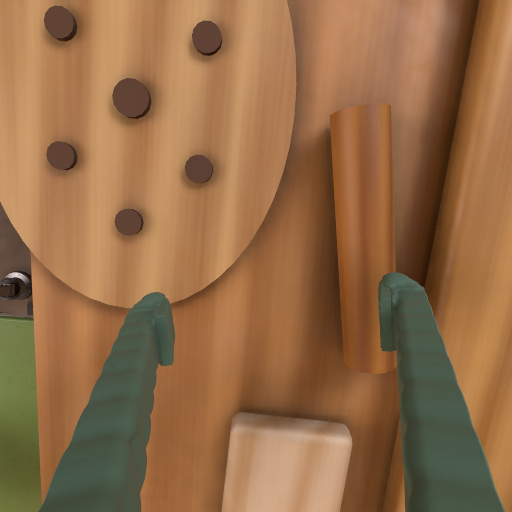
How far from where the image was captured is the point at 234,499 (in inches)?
11.63

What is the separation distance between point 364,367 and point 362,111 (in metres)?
0.191

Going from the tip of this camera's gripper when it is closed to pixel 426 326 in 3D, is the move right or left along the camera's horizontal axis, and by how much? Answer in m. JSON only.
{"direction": "right", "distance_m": 0.065}

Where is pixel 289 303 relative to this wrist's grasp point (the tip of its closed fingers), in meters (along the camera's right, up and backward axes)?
(0.018, -0.005, -0.062)

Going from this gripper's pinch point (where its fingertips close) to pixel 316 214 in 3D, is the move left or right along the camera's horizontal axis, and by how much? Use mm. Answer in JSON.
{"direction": "right", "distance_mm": 39}

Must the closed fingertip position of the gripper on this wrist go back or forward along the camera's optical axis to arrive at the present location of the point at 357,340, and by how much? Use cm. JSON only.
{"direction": "forward", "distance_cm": 2.7}

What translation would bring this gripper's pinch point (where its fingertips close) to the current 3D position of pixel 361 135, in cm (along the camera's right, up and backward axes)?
(6.1, 12.1, 0.4)

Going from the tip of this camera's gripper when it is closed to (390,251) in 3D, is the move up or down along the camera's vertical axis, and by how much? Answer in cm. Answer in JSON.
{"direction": "up", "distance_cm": 4.1}

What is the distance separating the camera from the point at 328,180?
10.74 inches

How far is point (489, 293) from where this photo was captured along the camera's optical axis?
25.3cm

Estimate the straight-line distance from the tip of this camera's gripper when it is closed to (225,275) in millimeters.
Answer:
73

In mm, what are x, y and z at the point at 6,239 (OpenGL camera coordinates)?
(-822, 54, -1074)

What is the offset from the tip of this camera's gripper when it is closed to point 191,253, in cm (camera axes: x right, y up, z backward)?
(-6.6, 4.0, -4.4)

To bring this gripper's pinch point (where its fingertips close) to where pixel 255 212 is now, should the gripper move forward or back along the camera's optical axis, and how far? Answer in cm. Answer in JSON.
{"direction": "forward", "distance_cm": 3.8}

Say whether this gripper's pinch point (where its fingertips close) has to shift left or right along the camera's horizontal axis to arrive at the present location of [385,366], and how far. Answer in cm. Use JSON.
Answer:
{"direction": "right", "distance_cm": 8.9}

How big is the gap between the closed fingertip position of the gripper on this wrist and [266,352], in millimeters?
86

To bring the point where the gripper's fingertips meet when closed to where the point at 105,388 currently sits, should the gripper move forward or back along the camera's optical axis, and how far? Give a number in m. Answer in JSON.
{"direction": "back", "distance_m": 0.108}

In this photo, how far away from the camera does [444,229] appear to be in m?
0.259

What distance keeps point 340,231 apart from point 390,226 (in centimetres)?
3.6
